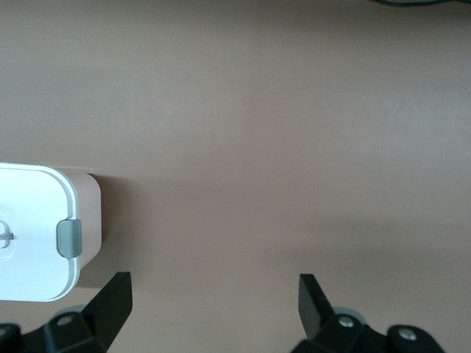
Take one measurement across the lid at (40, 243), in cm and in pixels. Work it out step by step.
Real size ≈ 23.0 cm
Endpoints: (40, 166), (40, 301)
Size in the image = 301 - 166 = 135 px
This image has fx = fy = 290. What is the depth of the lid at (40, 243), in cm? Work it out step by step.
Distance = focal length * real size / size in the image = 290 * 23.0 / 135 = 49.4 cm
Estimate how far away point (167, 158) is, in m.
0.604
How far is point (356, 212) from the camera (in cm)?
60.2
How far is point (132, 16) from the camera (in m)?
0.579
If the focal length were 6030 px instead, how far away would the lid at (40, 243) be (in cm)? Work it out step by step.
Distance = focal length * real size / size in the image = 6030 * 23.0 / 135 = 1027.3 cm
